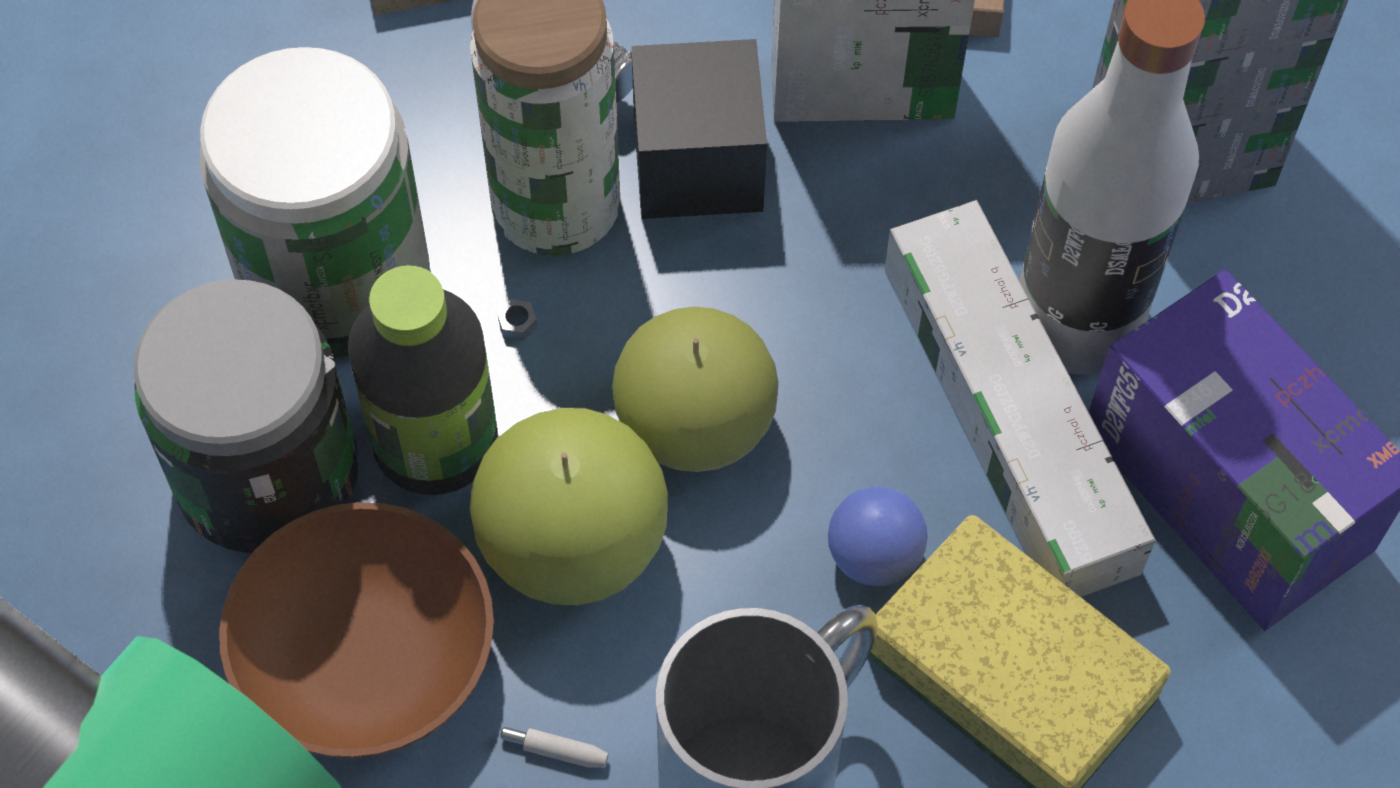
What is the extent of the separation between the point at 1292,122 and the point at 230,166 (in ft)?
1.558

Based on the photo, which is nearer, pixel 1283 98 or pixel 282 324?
pixel 282 324

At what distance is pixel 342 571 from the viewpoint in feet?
3.470

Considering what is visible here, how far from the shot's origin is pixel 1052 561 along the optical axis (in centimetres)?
103.7

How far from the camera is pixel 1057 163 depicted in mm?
1001

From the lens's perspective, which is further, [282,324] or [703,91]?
[703,91]

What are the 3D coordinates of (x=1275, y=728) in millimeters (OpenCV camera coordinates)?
(243, 141, 1035)

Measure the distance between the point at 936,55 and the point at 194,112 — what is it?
0.356m

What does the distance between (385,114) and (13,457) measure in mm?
237

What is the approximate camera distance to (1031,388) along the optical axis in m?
1.068

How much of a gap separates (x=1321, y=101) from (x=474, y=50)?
423 mm

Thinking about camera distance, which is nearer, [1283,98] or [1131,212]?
[1131,212]

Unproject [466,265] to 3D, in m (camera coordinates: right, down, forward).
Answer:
(-0.109, -0.060, 1.139)

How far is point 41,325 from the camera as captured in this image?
3.684 feet

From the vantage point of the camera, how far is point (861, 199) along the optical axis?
115.7cm

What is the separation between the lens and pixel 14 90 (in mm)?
1184

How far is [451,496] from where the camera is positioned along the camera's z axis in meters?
1.084
